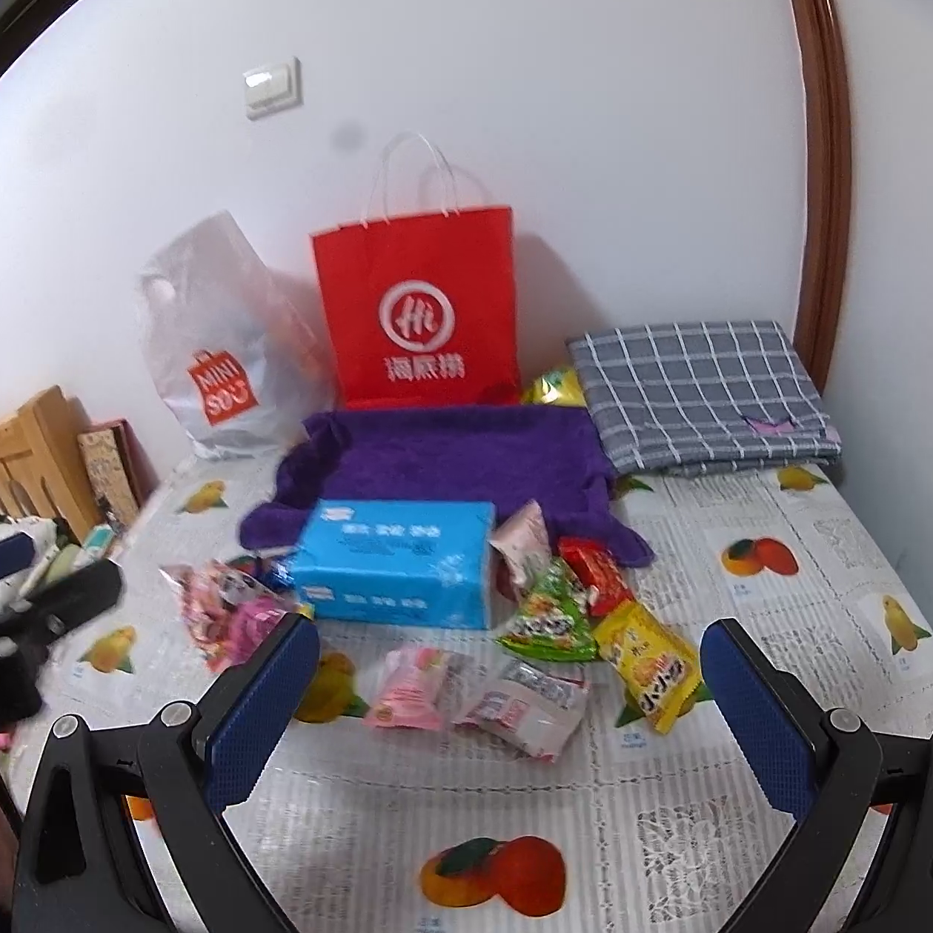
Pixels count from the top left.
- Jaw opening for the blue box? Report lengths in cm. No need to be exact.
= 10
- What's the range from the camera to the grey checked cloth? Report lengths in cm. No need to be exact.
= 54
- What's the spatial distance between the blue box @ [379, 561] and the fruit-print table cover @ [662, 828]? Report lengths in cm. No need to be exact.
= 26
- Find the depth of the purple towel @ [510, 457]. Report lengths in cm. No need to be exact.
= 52
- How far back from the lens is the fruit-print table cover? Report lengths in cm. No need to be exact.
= 20
